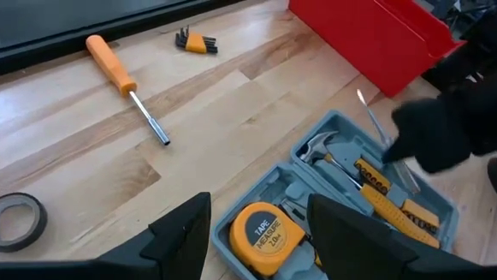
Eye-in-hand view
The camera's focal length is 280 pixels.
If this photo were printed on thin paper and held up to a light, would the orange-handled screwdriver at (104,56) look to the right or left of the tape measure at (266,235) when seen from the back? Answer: right
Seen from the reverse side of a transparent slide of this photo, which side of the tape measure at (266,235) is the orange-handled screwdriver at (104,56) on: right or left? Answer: right
